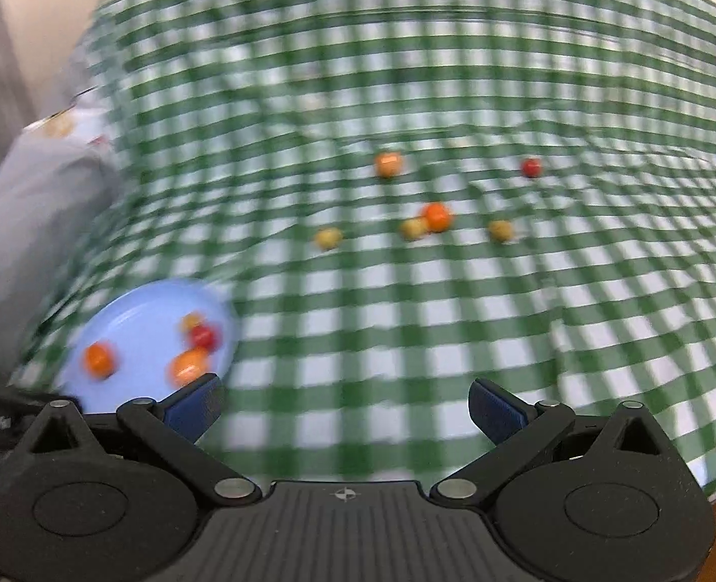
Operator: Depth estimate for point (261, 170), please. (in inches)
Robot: 23.5in.
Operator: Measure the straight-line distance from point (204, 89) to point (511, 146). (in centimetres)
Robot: 54.4cm.
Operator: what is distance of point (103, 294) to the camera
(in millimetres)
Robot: 407mm.
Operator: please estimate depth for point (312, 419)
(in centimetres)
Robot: 29.4cm.
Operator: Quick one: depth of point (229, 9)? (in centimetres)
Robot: 50.2cm.
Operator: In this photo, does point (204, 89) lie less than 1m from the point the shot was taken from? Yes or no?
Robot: Yes.
